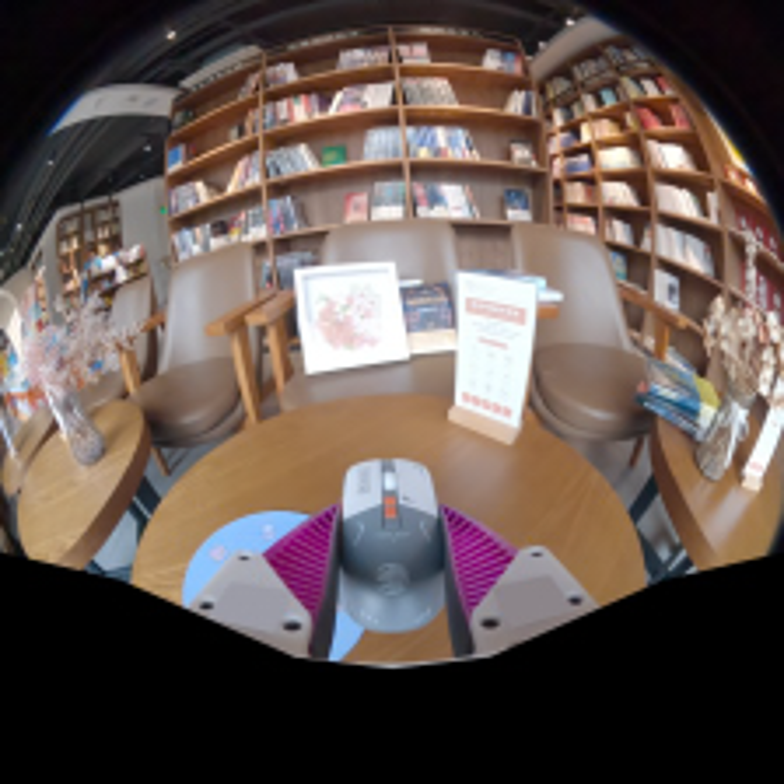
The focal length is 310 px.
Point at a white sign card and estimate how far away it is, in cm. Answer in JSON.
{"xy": [348, 313], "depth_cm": 82.1}
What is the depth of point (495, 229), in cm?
177.0
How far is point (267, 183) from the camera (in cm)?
143.8
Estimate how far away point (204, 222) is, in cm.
171.5
